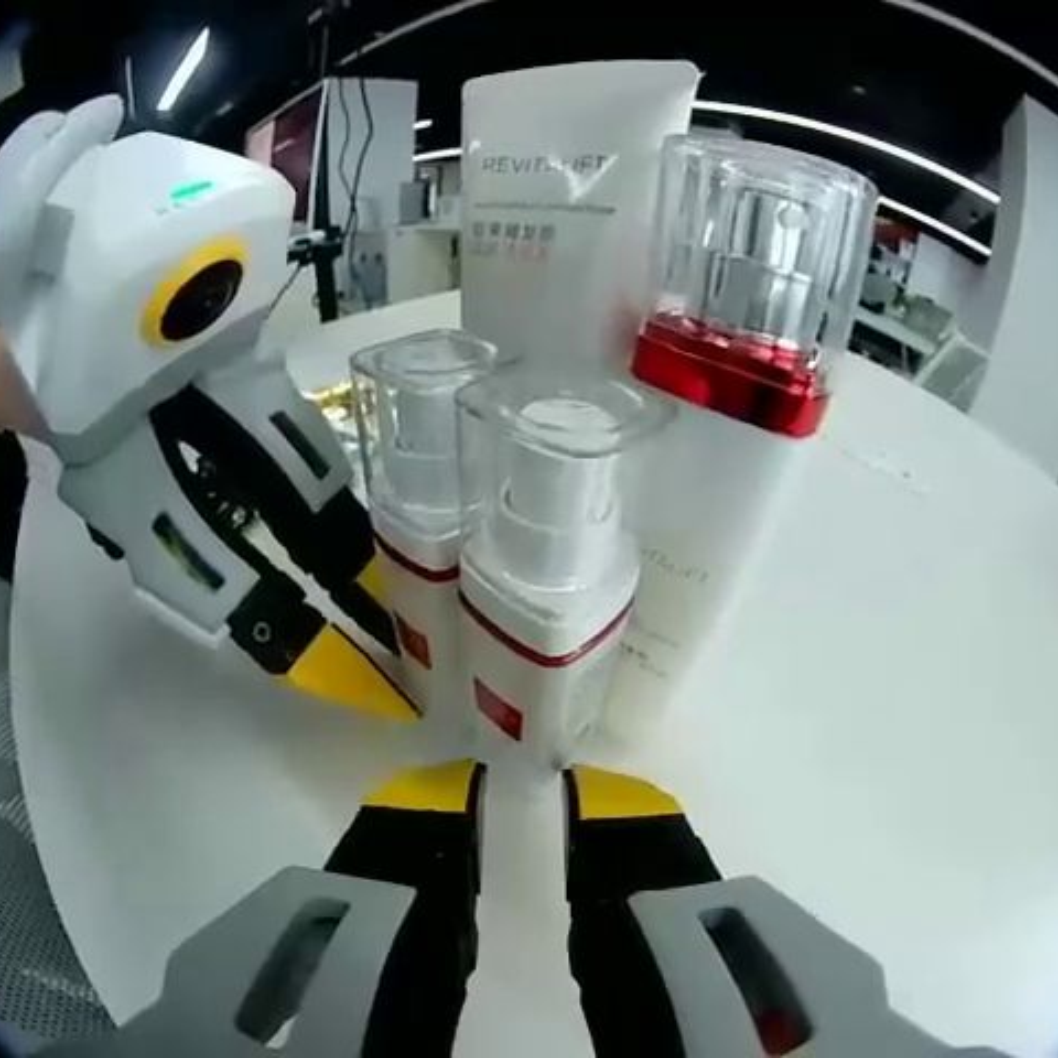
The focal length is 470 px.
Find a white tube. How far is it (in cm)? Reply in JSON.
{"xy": [545, 287], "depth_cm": 9.0}
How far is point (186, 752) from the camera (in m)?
0.129
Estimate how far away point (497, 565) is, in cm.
8.1
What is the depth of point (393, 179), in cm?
313.2
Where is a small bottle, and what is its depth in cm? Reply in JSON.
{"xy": [549, 560], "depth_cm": 7.7}
